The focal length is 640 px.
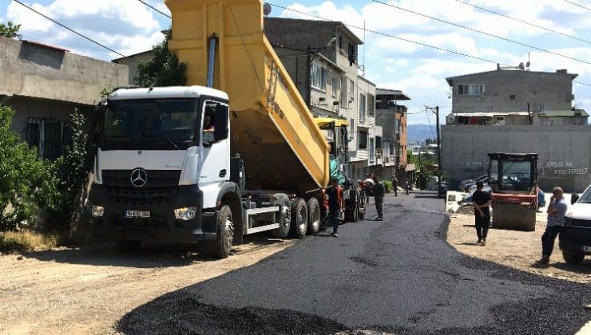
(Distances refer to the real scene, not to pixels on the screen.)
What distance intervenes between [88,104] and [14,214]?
154 inches

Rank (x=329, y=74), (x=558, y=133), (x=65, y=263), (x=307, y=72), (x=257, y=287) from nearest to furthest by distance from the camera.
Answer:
(x=257, y=287) < (x=65, y=263) < (x=307, y=72) < (x=329, y=74) < (x=558, y=133)

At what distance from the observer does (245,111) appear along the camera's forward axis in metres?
13.4

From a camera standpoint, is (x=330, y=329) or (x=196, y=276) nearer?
(x=330, y=329)

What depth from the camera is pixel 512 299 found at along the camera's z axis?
8883mm

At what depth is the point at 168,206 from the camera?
10984mm

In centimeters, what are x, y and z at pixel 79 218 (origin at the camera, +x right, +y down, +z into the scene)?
(-462, 108, 1359)

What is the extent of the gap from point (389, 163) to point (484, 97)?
47.9 ft

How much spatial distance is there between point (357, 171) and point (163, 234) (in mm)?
44999

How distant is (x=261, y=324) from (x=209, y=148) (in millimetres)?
5004

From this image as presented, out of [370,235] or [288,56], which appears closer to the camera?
[370,235]

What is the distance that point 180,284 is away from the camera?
9.31 m

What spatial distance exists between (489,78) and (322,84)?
38.0 meters

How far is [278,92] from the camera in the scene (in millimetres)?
14156

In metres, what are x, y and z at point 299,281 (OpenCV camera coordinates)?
(0.05, 1.68, 9.40)

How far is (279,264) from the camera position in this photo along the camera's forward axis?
10.9m

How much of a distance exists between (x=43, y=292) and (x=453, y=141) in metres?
50.4

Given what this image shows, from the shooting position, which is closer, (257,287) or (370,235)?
(257,287)

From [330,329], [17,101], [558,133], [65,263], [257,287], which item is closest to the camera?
[330,329]

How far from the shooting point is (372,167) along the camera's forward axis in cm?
6162

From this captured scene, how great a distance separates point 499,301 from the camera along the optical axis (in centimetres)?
872

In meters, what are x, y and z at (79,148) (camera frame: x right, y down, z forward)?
(-4.60, -0.40, 13.53)

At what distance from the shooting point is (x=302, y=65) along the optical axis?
3872cm
